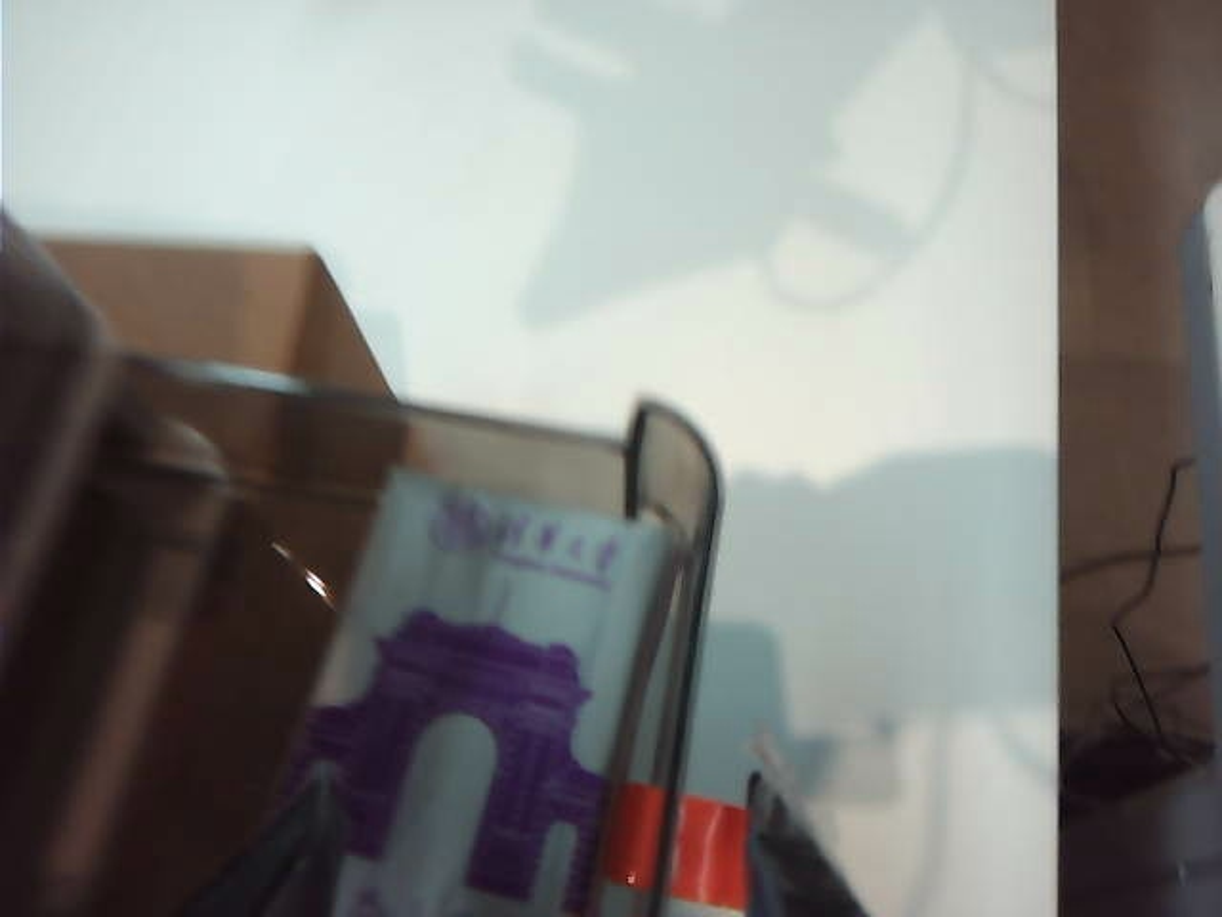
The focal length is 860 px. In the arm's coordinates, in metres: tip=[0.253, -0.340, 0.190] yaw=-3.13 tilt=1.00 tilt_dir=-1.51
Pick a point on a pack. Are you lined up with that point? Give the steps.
Pack: at (480, 726)
Going straight down, the gripper lands at: (580, 839)
Error right in the picture ≈ -0.016 m
Error up in the picture ≈ 0.015 m
Picture right, in the arm's axes = (cos(yaw), sin(yaw)) = (cos(-3.13), sin(-3.13)) = (-1.000, -0.012)
Picture up, in the arm's axes = (-sin(yaw), cos(yaw)) = (0.012, -1.000)
Move = error right × picture right + error up × picture up = -0.016 × (-1.000, -0.012) + 0.015 × (0.012, -1.000) = (0.016, -0.015) m
Target = tip + move = (0.253, -0.340) + (0.016, -0.015) = (0.269, -0.355) m
Distance to move = √(0.016² + (-0.015)²) = 0.022 m
Lined up (within 0.02 m)? 0.022 ≥ 0.02, so no
